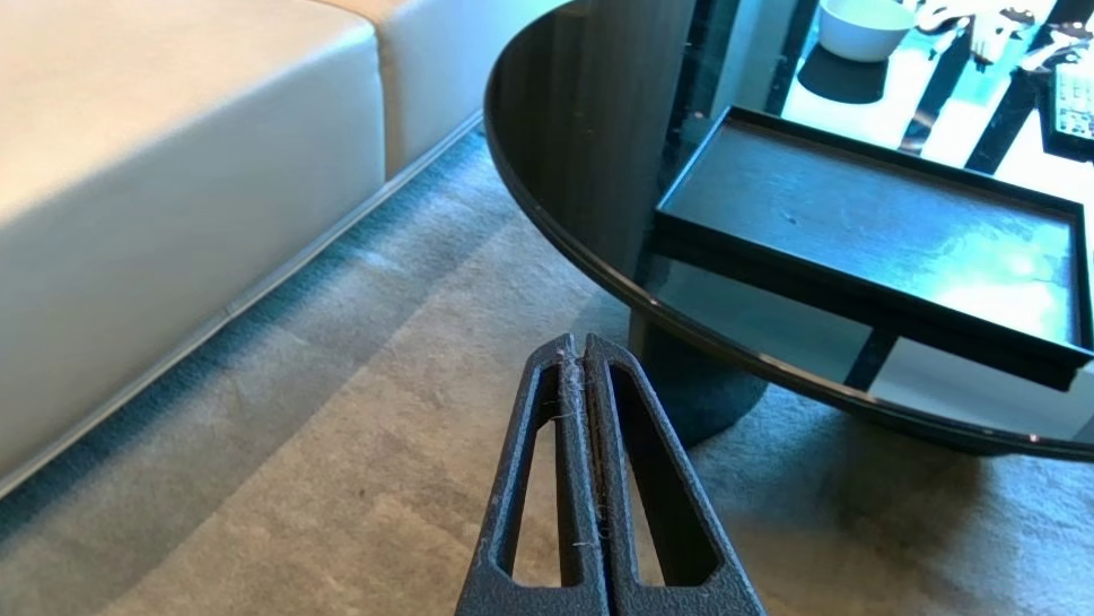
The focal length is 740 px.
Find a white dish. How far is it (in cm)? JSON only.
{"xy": [864, 23], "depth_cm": 97.6}
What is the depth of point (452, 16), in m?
1.20
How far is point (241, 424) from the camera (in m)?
1.05
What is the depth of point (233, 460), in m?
1.00
